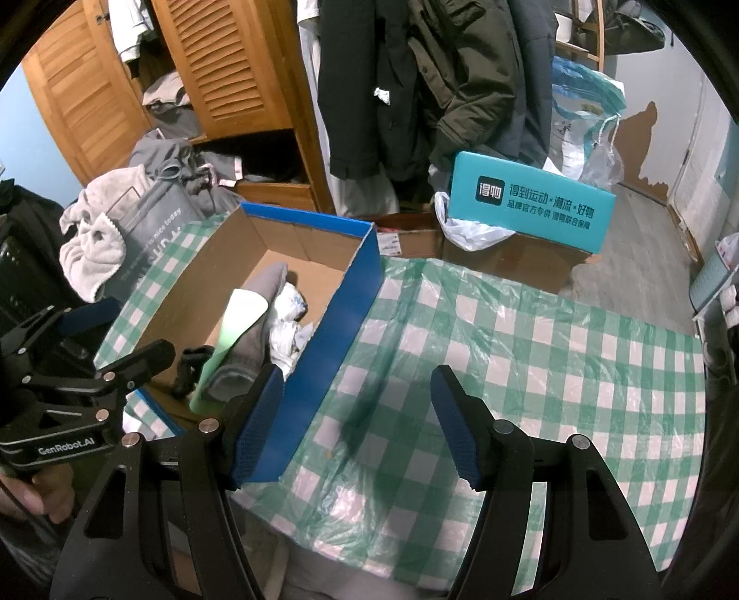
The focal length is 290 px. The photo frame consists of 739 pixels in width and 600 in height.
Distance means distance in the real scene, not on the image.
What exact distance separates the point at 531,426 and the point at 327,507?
25.1 cm

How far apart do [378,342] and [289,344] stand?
0.355 ft

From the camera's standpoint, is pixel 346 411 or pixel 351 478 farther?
pixel 346 411

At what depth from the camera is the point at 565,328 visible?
1.024 feet

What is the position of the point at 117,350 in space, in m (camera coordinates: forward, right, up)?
(0.420, -0.491, -0.105)

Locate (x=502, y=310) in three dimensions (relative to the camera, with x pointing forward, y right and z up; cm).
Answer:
(34.5, 19.3, -1.6)

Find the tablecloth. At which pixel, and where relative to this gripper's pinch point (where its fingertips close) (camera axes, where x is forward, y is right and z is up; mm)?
[531,369], offset (175, 219, -54)

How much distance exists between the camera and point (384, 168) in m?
0.594

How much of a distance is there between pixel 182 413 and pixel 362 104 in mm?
617

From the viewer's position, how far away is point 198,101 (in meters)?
0.644

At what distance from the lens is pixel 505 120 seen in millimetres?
394

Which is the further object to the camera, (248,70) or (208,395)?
(248,70)

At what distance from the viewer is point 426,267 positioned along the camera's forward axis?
0.384 m

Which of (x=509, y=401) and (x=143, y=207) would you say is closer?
(x=509, y=401)

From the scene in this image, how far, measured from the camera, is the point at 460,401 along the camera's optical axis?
0.286 ft

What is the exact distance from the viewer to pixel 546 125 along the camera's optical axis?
0.345 metres

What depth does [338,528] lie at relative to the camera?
0.742ft

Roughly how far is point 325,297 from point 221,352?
17.1 centimetres
